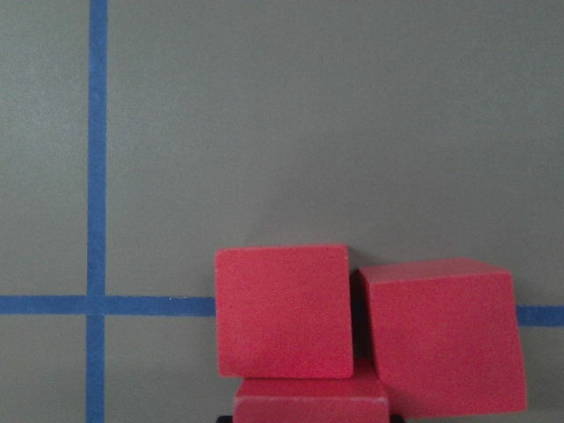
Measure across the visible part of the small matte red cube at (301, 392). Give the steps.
Real span ≈ 5.0 cm
Edges: (238, 392), (383, 392)
Apparent span = 383 - 238 = 145 px
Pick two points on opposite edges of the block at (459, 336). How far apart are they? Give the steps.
Real span ≈ 5.2 cm
Edges: (372, 345), (518, 331)
Apparent span = √((518 - 372)² + (345 - 331)²) = 147 px
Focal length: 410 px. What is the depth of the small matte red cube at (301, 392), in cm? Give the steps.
Depth = focal length × real span / apparent span = 410 × 5.0 / 145 = 14.1 cm
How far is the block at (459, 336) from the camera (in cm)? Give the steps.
Depth = focal length × real span / apparent span = 410 × 5.2 / 147 = 14.5 cm
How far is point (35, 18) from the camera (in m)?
0.223
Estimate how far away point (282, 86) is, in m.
0.208
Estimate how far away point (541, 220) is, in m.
0.193
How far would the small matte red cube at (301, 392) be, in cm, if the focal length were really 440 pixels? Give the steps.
Depth = focal length × real span / apparent span = 440 × 5.0 / 145 = 15.2 cm
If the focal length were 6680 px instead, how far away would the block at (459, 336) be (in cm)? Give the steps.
Depth = focal length × real span / apparent span = 6680 × 5.2 / 147 = 236.3 cm
